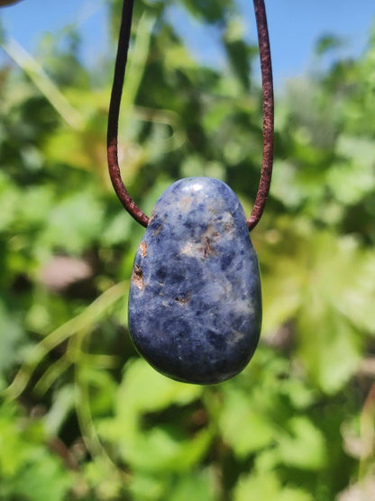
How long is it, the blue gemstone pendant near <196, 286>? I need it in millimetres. around 32 mm
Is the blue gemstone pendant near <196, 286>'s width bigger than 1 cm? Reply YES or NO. YES
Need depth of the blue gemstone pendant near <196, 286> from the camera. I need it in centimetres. around 13.7 cm
